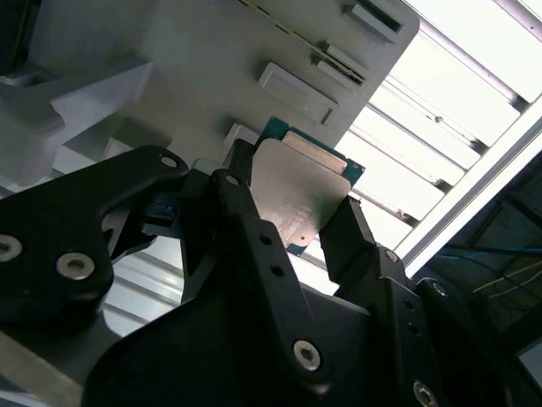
which farther the surface at (56,4) vs the surface at (84,261):
surface at (56,4)
estimated depth of the surface at (282,103) (millimetres):
247
distance between the surface at (260,21) and the surface at (56,4) (millimetres):
131
the surface at (260,21) observed depth (millimetres):
224
the surface at (399,232) depth from viewpoint (millimetres):
309
the surface at (540,15) camera distance (millimetres):
228
the surface at (295,336) camera depth (millimetres):
63
